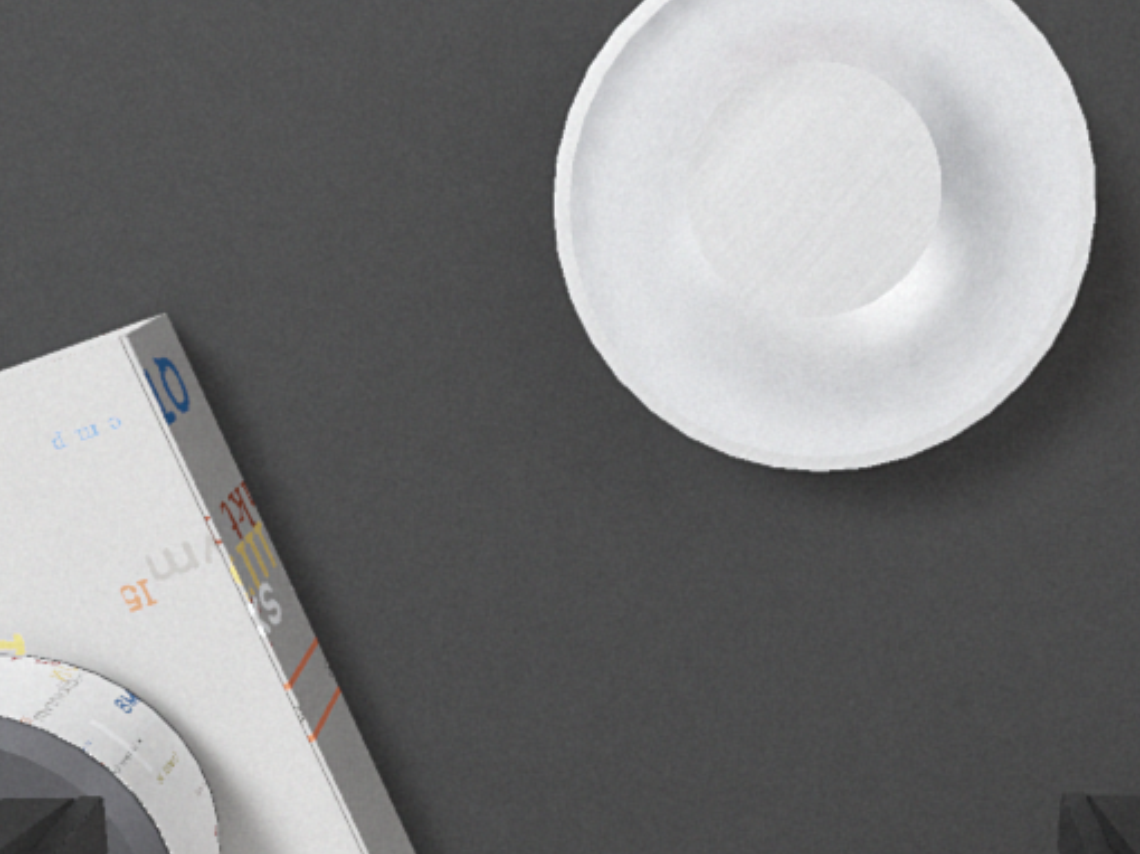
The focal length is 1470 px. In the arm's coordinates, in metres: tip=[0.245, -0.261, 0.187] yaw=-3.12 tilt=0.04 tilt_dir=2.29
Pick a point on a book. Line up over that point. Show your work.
Book: pixel (115, 584)
Where the gripper would land: (658, 288)
Offset right in the picture ≈ -0.117 m
Offset up in the picture ≈ -0.062 m
Picture right, in the arm's axes = (cos(yaw), sin(yaw)) = (cos(-3.12), sin(-3.12)) = (-1.000, -0.022)
Picture up, in the arm's axes = (-sin(yaw), cos(yaw)) = (0.022, -1.000)
Move = offset right × picture right + offset up × picture up = -0.117 × (-1.000, -0.022) + (-0.062) × (0.022, -1.000) = (0.116, 0.065) m
Goal = tip + move = (0.245, -0.261) + (0.116, 0.065) = (0.361, -0.196) m
Length of the move = √(0.116² + 0.065²) = 0.133 m
Lined up to begin with (within 0.02 m)? 0.133 ≥ 0.02, so no
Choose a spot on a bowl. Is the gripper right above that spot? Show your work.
Bowl: pixel (823, 200)
Where the gripper would land: (658, 288)
Offset right in the picture ≈ 0.036 m
Offset up in the picture ≈ 0.018 m
Picture right, in the arm's axes = (cos(yaw), sin(yaw)) = (cos(-3.12), sin(-3.12)) = (-1.000, -0.022)
Picture up, in the arm's axes = (-sin(yaw), cos(yaw)) = (0.022, -1.000)
Move = offset right × picture right + offset up × picture up = 0.036 × (-1.000, -0.022) + 0.018 × (0.022, -1.000) = (-0.036, -0.019) m
Goal = tip + move = (0.245, -0.261) + (-0.036, -0.019) = (0.209, -0.280) m
Length of the move = √((-0.036)² + (-0.019)²) = 0.041 m
Lined up (within 0.02 m)? 0.041 ≥ 0.02, so no
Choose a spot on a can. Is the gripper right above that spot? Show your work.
Can: pixel (27, 750)
Where the gripper would land: (658, 288)
Offset right in the picture ≈ -0.123 m
Offset up in the picture ≈ -0.083 m
Picture right, in the arm's axes = (cos(yaw), sin(yaw)) = (cos(-3.12), sin(-3.12)) = (-1.000, -0.022)
Picture up, in the arm's axes = (-sin(yaw), cos(yaw)) = (0.022, -1.000)
Move = offset right × picture right + offset up × picture up = -0.123 × (-1.000, -0.022) + (-0.083) × (0.022, -1.000) = (0.121, 0.086) m
Goal = tip + move = (0.245, -0.261) + (0.121, 0.086) = (0.366, -0.175) m
Length of the move = √(0.121² + 0.086²) = 0.148 m
Lined up (within 0.02 m)? 0.148 ≥ 0.02, so no
